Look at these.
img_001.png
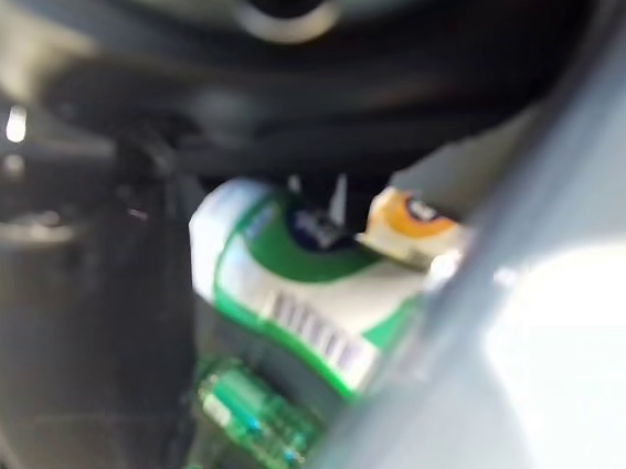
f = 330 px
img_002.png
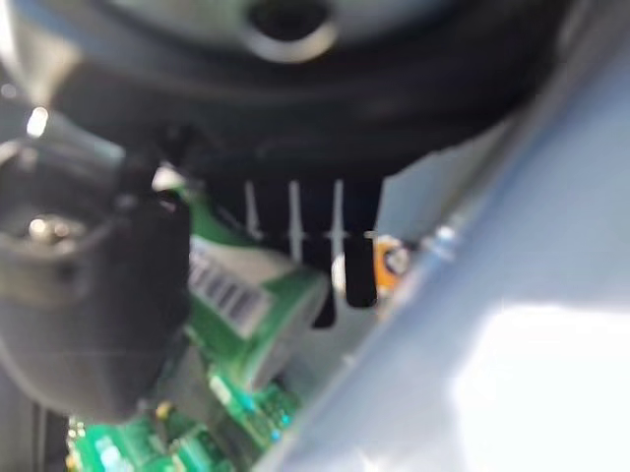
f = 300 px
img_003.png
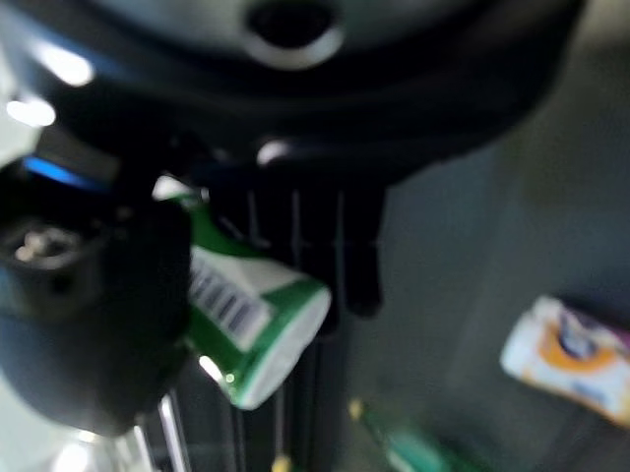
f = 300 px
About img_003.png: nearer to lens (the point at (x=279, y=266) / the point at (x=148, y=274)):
the point at (x=148, y=274)
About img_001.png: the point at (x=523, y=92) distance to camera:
5.9 centimetres
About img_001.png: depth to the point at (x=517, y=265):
5.6 centimetres
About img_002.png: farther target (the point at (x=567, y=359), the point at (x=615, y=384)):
the point at (x=567, y=359)
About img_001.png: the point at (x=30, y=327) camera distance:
4.9 centimetres
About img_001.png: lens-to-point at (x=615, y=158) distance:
5.7 centimetres
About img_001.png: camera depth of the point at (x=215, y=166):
6.6 centimetres
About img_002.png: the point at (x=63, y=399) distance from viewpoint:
7.2 centimetres
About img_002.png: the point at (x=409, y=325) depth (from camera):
9.1 centimetres
